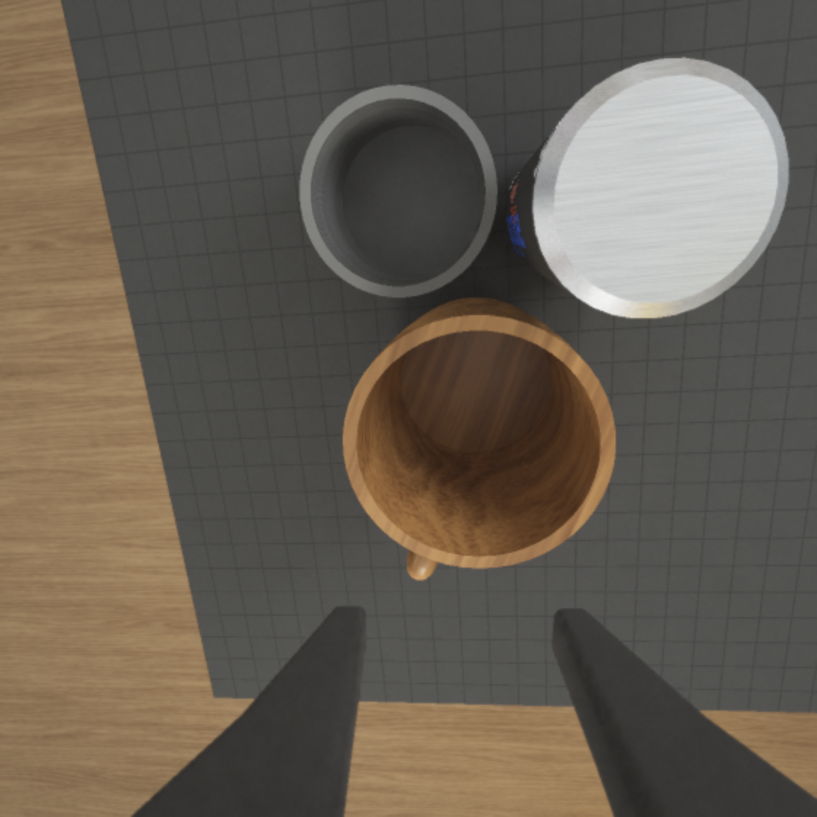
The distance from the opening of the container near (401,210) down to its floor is 5.0 centimetres.
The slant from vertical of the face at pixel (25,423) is 90 deg.
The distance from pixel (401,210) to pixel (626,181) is 14.6 centimetres.
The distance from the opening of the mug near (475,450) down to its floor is 8.5 centimetres.
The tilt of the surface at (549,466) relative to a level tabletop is 87 deg.
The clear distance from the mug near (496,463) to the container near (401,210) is 0.7 centimetres.
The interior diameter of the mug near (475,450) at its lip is 7.9 centimetres.
